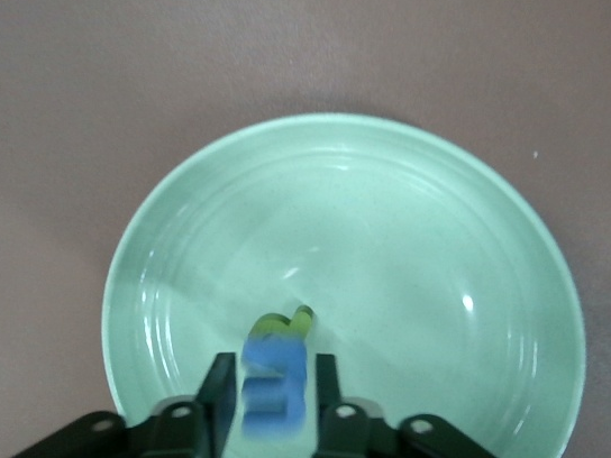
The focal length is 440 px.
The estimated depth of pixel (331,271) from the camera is 0.19 meters.
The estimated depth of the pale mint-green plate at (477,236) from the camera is 0.18 meters.
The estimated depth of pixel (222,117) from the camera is 0.19 meters.
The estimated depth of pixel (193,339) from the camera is 0.21 meters.
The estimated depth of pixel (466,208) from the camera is 0.18 meters.
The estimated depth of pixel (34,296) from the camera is 0.22 meters.
